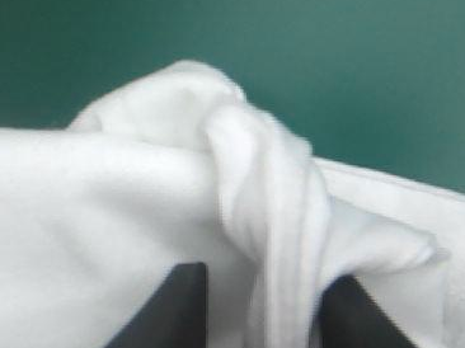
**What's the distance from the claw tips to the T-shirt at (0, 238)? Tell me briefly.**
5.6 centimeters away.

